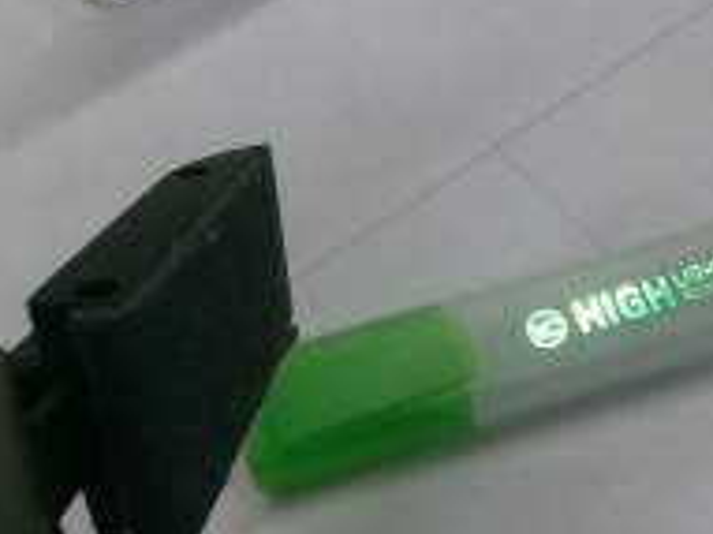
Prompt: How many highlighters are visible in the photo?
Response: There is one highlighter visible.

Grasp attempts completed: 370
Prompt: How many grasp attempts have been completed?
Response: 370 grasp attempts

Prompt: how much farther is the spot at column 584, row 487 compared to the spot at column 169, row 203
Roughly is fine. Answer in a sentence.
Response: The spot at column 584, row 487 sits deeper in the scene than the spot at column 169, row 203, by 4 centimetres.

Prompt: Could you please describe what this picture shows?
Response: The picture shows a highlighter with a green cap lying on a pale surface marked with thin lines, with a black gripper finger at the left.

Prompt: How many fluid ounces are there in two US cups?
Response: There are 16 US fluid ounces in two US cups.

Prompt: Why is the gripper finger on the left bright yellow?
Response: The gripper finger on the left is black, not bright yellow.

